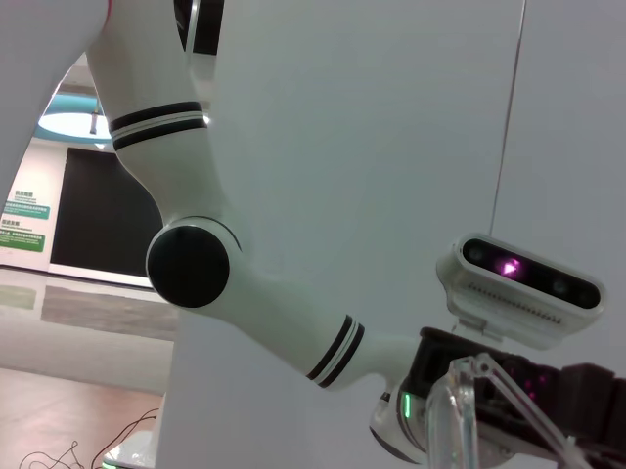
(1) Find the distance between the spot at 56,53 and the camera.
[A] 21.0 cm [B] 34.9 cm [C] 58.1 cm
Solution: [B] 34.9 cm
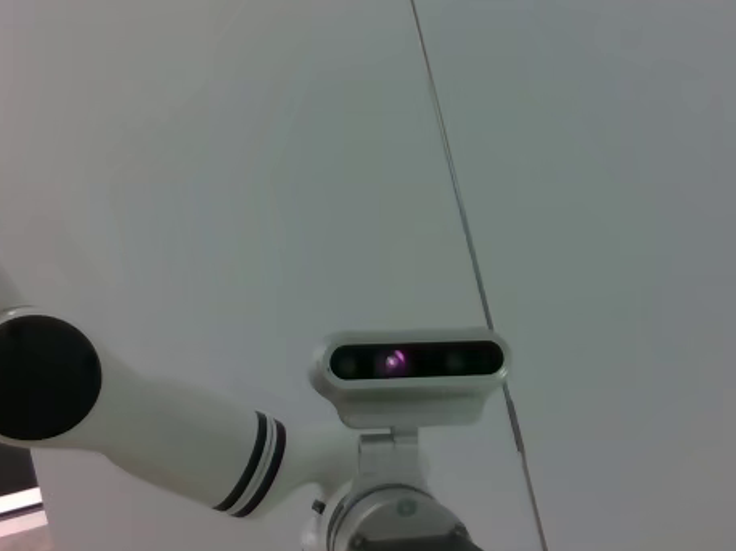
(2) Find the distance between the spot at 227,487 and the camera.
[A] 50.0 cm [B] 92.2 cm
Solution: [A] 50.0 cm
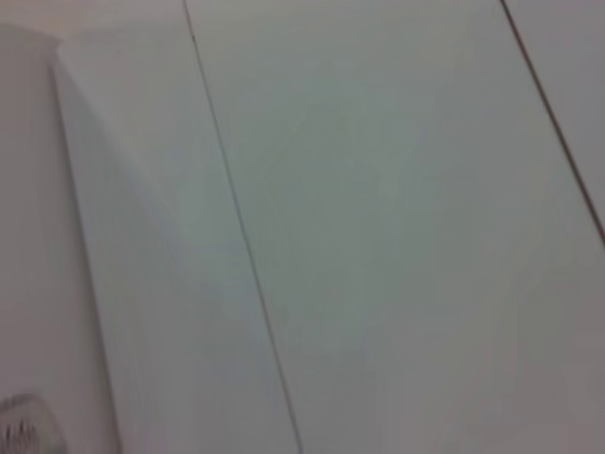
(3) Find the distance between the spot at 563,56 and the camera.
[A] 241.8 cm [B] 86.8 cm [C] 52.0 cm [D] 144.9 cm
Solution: [C] 52.0 cm
